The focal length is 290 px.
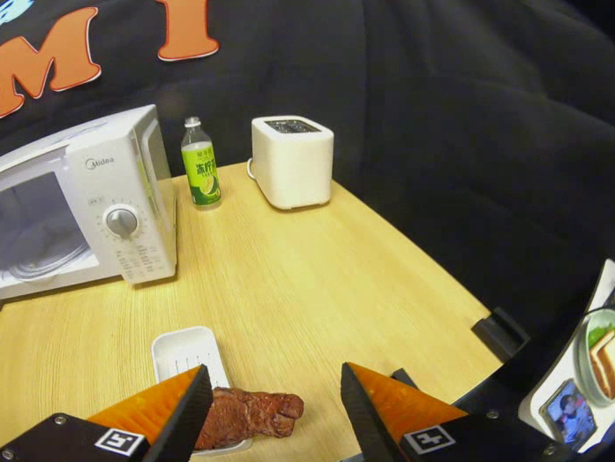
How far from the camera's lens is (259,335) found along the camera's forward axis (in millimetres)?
308

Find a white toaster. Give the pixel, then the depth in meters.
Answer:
(291, 162), 0.498 meters

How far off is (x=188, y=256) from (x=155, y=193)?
0.149 metres

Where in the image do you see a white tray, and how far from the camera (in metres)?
[190,356], 0.264 metres

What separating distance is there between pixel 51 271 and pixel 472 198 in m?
0.954

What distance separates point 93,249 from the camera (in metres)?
0.321

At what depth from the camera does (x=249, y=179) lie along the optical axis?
0.720m

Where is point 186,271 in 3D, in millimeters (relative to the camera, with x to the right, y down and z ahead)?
(-186, 71, 405)

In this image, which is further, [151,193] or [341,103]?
[341,103]

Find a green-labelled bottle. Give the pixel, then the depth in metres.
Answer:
(200,165), 0.517 metres

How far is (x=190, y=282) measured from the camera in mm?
383

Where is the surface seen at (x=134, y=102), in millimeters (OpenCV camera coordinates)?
(-467, -424, 607)

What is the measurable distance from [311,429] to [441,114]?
32.95 inches

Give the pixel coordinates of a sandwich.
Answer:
(611, 354)

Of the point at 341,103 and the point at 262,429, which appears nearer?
the point at 262,429

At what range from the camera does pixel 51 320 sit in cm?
27.9

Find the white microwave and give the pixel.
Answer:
(60, 200)

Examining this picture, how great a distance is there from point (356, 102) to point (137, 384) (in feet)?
3.351

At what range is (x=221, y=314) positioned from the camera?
1.090 feet

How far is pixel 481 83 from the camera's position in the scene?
21.07 inches

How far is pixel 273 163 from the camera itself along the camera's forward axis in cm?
50.4

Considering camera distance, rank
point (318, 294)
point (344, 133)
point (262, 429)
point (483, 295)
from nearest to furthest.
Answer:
point (262, 429) → point (318, 294) → point (483, 295) → point (344, 133)

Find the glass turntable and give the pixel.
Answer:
(42, 258)
